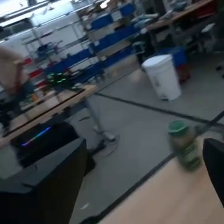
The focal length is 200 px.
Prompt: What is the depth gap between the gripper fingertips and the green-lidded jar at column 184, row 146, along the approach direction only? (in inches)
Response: 9.7

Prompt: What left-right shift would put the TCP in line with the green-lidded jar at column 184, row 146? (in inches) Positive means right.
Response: +3.7

